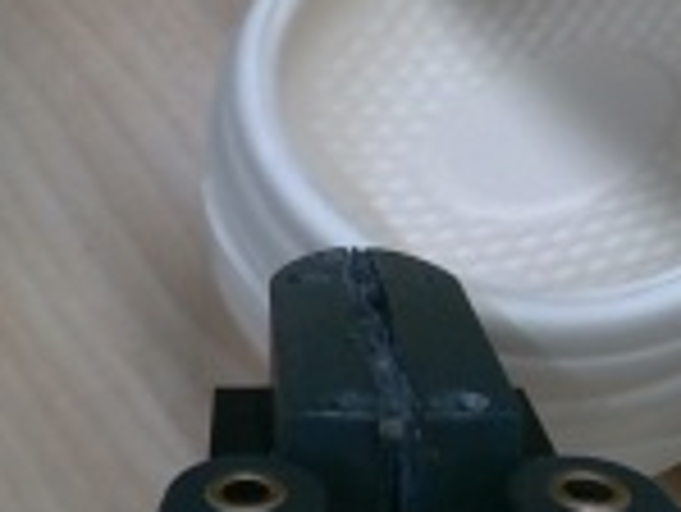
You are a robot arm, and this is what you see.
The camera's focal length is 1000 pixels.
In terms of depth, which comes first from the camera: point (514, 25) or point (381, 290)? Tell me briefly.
Looks like point (381, 290).
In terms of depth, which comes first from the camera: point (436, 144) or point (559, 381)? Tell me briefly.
Looks like point (559, 381).
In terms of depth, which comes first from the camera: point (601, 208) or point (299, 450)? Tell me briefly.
Looks like point (299, 450).
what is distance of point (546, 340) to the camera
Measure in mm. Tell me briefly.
Estimated at 110 mm.
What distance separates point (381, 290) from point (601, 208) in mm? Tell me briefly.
About 98 mm, straight-line.
